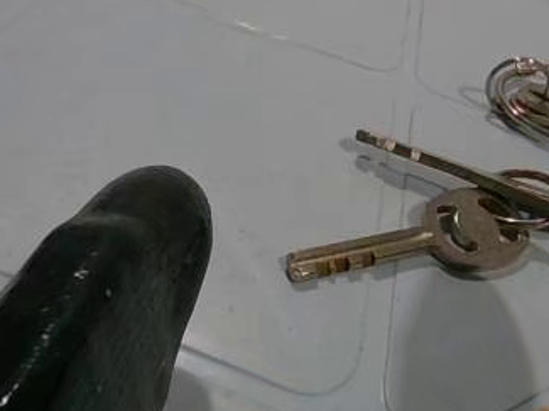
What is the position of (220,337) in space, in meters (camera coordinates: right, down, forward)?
(-0.009, 0.023, 0.128)

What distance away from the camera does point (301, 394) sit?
0.121 metres

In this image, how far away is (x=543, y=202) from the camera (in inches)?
6.19

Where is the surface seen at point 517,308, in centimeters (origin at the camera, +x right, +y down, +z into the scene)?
(5.1, 2.2, 14.2)

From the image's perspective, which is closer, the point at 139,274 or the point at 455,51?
the point at 139,274

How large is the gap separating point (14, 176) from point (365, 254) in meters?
0.074

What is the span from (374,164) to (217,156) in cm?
3.8

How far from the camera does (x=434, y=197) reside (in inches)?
6.26

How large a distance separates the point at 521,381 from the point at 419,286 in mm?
27

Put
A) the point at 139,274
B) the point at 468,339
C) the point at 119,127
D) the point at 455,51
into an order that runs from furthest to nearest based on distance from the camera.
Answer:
the point at 455,51
the point at 119,127
the point at 468,339
the point at 139,274

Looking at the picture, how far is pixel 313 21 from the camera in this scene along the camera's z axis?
0.223 metres

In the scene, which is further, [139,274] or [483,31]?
[483,31]

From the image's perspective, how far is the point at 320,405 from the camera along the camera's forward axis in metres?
0.120

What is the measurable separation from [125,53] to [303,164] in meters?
0.063

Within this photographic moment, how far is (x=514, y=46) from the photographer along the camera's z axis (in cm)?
23.3

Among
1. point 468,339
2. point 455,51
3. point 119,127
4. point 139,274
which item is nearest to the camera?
point 139,274

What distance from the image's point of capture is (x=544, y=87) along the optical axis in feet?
0.686

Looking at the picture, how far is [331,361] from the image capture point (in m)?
0.127

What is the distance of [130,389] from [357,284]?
69 millimetres

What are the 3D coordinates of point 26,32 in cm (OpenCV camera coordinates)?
(-6.6, -4.7, 19.4)

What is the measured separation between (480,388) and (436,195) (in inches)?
2.03

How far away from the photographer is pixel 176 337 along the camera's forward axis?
0.316 ft
